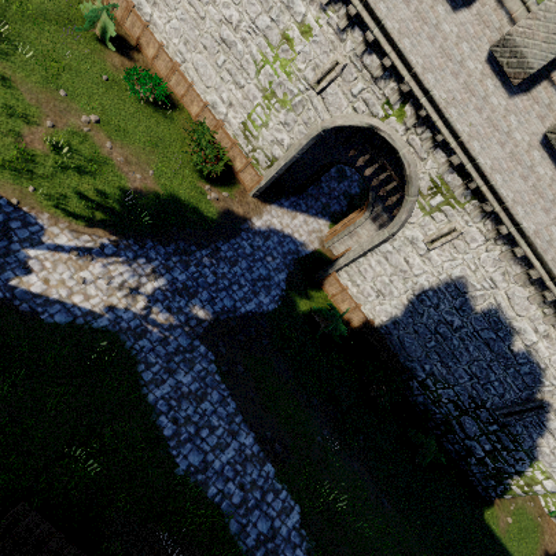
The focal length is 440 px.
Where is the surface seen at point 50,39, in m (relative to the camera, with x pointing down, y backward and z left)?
(-8.82, -16.96, 8.54)

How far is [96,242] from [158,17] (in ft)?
35.8

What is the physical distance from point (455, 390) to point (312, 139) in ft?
42.2

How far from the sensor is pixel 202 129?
741 inches

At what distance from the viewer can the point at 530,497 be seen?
25330mm

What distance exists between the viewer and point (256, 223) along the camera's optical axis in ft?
65.9

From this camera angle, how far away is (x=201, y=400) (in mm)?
13616

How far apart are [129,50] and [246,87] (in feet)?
18.3

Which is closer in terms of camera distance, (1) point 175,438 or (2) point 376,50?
(1) point 175,438

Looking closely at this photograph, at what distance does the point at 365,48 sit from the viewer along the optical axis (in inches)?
629

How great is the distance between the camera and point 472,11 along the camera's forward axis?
13882 millimetres

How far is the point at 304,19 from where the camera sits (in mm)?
16653

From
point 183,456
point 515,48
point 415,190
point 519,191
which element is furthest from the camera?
point 415,190

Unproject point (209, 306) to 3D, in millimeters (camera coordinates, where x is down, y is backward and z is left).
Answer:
(1120, -16116, 2562)

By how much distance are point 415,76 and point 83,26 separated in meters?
13.2

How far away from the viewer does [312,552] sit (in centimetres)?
1255

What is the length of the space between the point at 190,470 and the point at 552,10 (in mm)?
15845

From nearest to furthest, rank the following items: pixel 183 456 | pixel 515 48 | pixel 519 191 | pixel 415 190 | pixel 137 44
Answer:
1. pixel 183 456
2. pixel 515 48
3. pixel 519 191
4. pixel 415 190
5. pixel 137 44

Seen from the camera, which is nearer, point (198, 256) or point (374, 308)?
point (198, 256)

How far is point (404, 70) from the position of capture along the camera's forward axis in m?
15.4

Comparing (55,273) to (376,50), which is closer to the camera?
(55,273)

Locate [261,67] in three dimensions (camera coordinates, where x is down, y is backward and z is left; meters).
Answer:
(-8.13, -18.11, 0.69)

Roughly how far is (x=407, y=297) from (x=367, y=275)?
6.41 ft
